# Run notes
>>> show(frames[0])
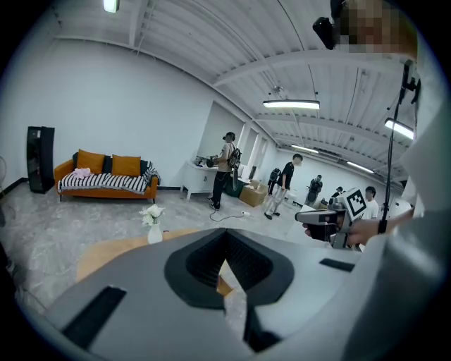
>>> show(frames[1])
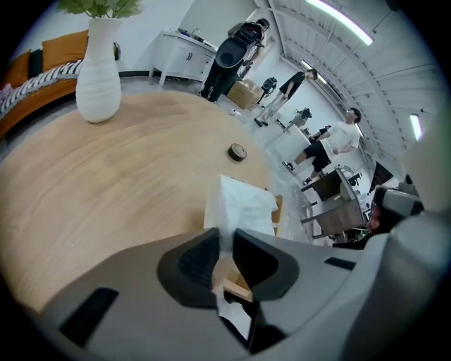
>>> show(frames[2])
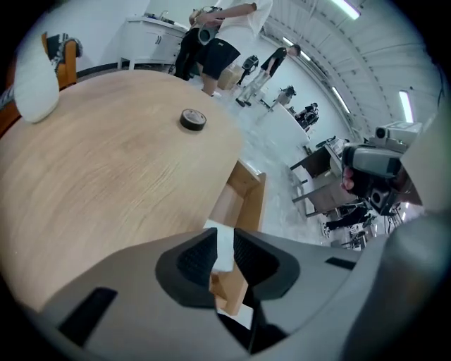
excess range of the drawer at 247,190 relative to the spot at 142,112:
0.2 m
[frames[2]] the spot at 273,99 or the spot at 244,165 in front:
the spot at 244,165
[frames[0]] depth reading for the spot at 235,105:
2.9 m
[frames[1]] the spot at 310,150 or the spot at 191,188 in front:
the spot at 191,188
